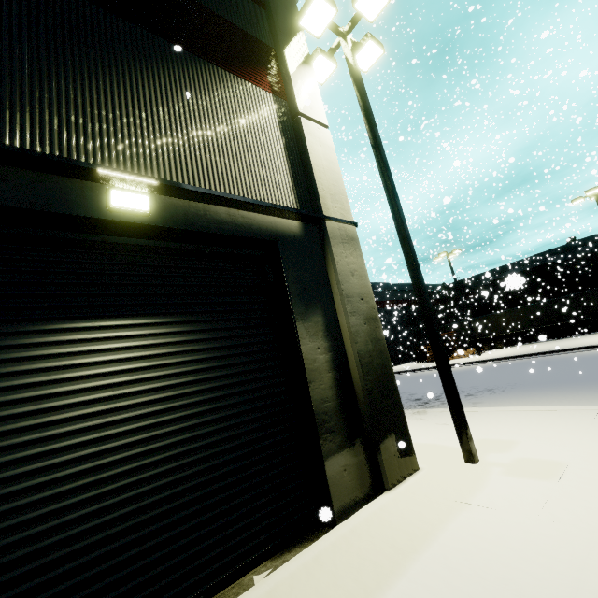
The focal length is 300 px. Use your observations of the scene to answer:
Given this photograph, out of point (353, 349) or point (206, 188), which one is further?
point (353, 349)

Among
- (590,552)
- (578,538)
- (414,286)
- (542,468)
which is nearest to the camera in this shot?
(590,552)

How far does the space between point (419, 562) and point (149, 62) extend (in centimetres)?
754

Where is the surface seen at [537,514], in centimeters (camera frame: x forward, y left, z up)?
(347, -277, -250)

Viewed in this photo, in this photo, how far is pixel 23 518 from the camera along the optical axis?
2.74 meters

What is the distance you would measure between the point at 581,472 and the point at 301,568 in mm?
4070

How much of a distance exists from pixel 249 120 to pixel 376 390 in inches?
219

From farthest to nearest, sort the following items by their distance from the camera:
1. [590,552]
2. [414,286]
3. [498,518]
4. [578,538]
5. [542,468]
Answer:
[414,286] → [542,468] → [498,518] → [578,538] → [590,552]

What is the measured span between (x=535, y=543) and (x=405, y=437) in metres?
2.41

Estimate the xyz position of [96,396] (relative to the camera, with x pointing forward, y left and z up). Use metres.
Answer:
(3.33, 2.25, -1.09)

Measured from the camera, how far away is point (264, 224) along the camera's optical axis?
5148 millimetres

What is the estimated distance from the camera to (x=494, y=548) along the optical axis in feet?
10.0

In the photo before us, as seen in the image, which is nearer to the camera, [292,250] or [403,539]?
[403,539]

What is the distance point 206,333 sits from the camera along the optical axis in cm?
430

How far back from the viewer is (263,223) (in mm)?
5145

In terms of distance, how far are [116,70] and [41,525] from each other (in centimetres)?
561

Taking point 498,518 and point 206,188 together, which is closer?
point 498,518

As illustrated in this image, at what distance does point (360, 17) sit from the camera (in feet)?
22.9

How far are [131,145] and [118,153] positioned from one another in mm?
254

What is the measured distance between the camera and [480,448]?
19.0 ft

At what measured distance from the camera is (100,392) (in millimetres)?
3359

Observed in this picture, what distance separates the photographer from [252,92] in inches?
237

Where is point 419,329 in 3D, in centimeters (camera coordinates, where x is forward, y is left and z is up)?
(4288, -1722, -435)
